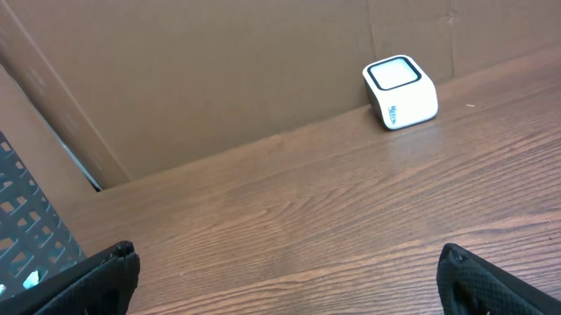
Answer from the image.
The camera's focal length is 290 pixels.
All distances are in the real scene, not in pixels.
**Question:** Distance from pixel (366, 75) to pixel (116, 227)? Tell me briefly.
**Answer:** Roughly 533 mm in a straight line.

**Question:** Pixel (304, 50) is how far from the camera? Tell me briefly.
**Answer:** 568 mm or so.

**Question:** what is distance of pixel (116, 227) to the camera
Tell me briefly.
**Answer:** Roughly 515 mm.

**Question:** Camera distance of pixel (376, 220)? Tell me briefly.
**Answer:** Roughly 329 mm from the viewpoint.

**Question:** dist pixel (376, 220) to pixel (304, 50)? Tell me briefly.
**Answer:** 380 mm

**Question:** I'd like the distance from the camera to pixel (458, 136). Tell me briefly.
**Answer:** Approximately 409 mm.

